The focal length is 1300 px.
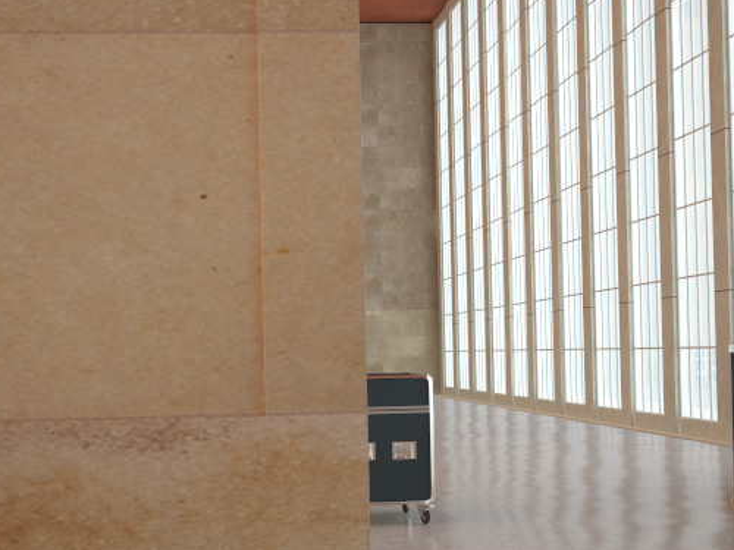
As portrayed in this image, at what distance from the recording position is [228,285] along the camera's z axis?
698 cm

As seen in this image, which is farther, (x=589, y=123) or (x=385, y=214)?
(x=385, y=214)

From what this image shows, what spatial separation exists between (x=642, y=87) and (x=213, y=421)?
1143 inches

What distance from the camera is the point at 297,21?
708cm

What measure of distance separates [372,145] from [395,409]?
1942 inches

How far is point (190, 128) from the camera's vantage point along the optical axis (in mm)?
7001

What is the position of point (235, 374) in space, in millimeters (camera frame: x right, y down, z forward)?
(-708, 538, 6951)

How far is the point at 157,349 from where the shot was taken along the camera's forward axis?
6.91m

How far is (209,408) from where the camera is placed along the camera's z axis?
6.92 metres

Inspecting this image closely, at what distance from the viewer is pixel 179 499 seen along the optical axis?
6841 mm

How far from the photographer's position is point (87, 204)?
6.90 meters

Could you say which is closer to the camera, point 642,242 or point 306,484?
point 306,484

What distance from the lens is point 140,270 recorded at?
6.92 m

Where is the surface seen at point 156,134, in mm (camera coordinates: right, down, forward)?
(-1132, -755, 6974)

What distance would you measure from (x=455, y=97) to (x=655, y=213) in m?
25.8

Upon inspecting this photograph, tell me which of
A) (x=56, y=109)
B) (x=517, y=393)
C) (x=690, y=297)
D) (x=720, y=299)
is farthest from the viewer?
(x=517, y=393)

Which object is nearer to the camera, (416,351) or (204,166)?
(204,166)

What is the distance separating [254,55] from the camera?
7070mm

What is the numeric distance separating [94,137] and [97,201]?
0.35m

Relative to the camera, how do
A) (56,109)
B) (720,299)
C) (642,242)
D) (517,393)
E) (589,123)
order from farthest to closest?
(517,393), (589,123), (642,242), (720,299), (56,109)

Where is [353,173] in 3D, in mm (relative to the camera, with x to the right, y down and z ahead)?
(-78, -546, 7073)

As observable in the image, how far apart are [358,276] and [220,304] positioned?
0.76 m

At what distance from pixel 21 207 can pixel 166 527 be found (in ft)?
6.13
